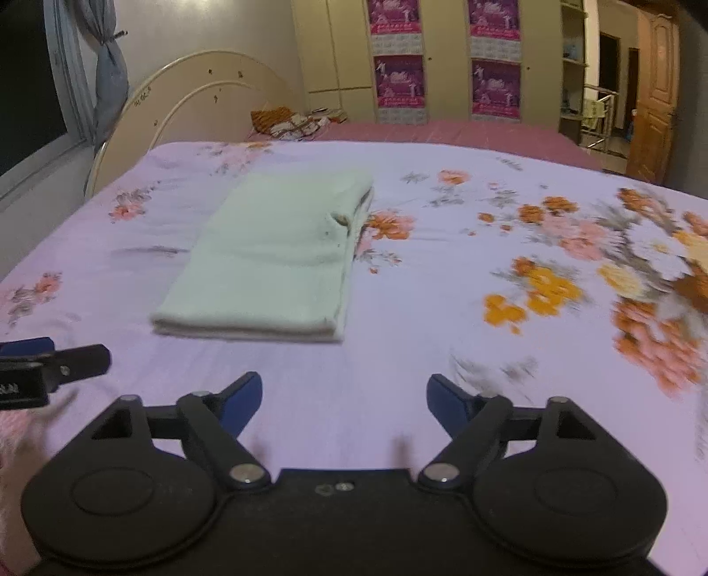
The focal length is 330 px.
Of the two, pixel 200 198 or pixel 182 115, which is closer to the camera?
pixel 200 198

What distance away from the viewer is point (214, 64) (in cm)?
129.2

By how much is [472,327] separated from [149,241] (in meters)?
0.462

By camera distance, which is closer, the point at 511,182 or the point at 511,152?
the point at 511,182

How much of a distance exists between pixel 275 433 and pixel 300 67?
278.4 cm

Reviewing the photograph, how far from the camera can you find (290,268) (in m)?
0.314

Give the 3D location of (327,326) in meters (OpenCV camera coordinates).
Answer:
(-0.018, 0.019, 0.273)

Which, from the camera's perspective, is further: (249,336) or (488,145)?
(488,145)

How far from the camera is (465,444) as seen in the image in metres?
0.069

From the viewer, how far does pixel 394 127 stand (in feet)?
6.010

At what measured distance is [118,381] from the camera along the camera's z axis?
0.254 meters

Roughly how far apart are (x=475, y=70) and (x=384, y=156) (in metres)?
2.157

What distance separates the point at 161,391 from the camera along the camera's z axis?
24.6cm

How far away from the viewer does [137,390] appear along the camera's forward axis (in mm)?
246

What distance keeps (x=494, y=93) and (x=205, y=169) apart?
234.1cm

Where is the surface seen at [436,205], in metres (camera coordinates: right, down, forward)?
(0.116, -0.129, 0.414)

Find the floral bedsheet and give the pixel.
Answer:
(641, 310)

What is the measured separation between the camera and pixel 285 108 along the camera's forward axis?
6.251 ft
